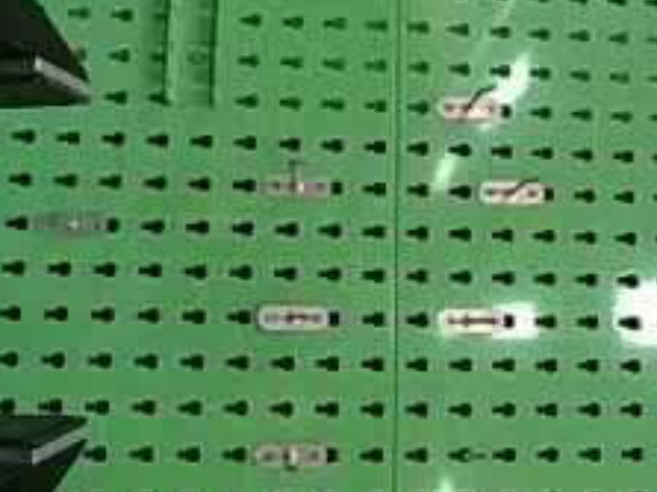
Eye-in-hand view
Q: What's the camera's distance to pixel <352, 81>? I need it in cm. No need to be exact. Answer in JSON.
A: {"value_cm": 81}
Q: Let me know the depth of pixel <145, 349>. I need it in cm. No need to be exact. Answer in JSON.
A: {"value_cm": 76}
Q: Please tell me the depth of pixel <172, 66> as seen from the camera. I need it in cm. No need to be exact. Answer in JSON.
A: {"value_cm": 80}
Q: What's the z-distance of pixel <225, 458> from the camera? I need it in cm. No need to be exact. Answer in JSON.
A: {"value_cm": 75}
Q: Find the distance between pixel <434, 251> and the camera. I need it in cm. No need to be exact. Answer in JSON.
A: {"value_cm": 78}
